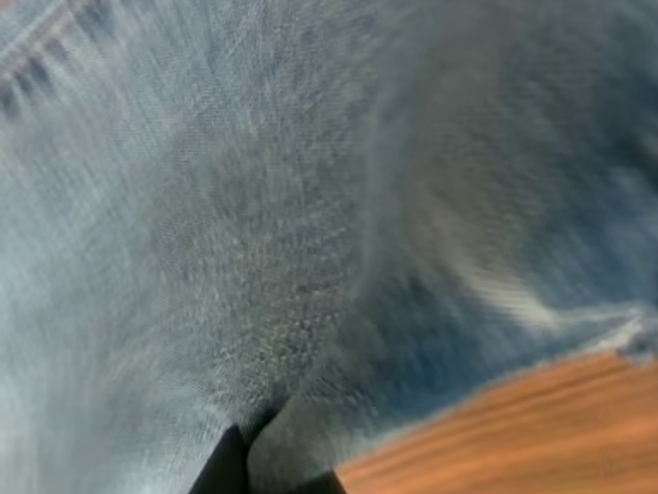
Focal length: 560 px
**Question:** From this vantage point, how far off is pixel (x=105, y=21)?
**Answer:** 13 centimetres

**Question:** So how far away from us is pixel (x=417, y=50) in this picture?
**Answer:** 14 centimetres

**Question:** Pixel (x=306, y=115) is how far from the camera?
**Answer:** 15 centimetres

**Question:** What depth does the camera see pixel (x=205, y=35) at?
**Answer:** 14 centimetres

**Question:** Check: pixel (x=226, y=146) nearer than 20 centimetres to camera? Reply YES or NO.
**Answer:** YES

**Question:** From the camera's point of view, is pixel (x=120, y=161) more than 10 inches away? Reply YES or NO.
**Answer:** NO

